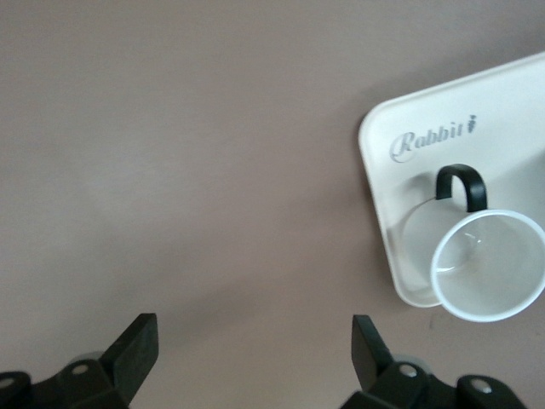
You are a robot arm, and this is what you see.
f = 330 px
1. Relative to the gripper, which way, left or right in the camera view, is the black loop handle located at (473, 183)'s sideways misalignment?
Right.
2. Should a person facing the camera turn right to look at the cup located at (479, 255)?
No.
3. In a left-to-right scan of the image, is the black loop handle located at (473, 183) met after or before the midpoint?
After.
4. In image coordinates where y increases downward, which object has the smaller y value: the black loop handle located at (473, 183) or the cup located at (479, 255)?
The black loop handle.
